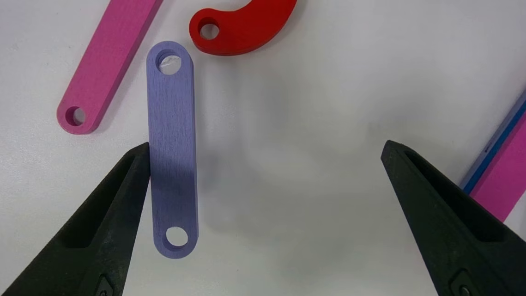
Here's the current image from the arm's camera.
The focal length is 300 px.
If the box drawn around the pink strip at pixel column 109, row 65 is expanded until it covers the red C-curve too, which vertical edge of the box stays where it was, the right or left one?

Left

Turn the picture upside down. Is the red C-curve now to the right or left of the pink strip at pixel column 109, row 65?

Left

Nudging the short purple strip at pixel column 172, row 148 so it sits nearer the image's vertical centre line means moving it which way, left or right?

Right

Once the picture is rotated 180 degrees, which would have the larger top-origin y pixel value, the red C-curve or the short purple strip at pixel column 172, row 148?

The red C-curve

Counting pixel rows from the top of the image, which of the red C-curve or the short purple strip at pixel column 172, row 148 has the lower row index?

The red C-curve

